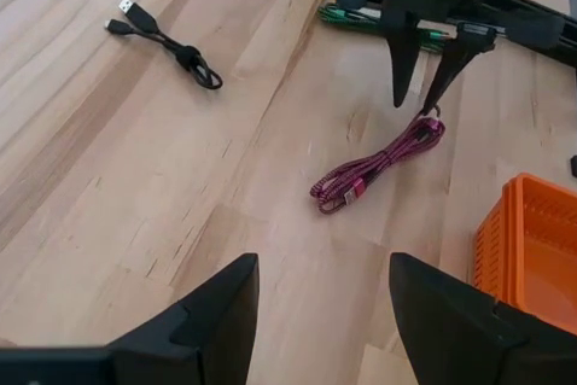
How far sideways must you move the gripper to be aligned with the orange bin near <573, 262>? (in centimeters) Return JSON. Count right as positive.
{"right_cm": 23.0}
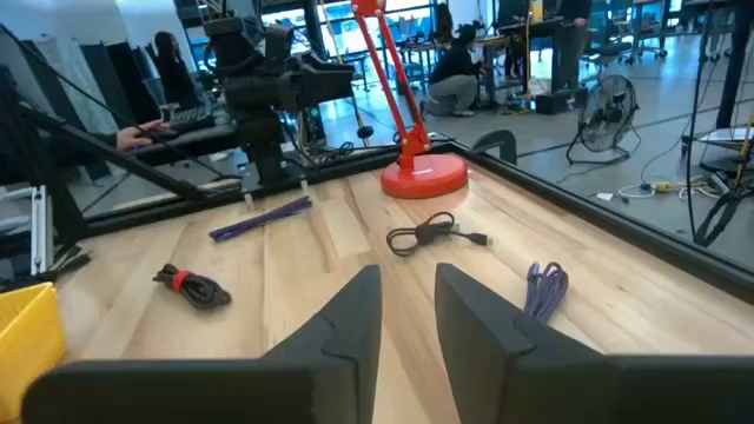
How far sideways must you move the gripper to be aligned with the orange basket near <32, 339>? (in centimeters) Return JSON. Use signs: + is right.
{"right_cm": -31.1}
